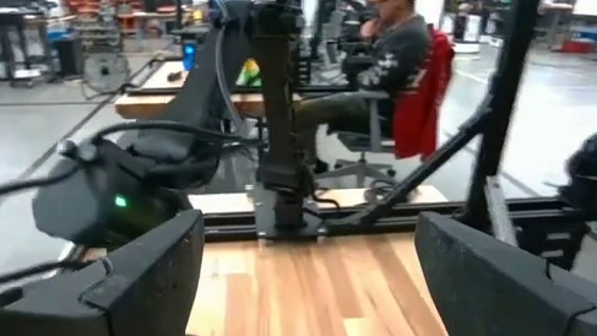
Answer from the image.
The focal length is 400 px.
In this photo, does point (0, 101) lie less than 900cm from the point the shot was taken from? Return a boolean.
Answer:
True
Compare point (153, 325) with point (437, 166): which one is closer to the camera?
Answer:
Point (153, 325)
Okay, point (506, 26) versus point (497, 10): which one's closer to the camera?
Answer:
Point (506, 26)
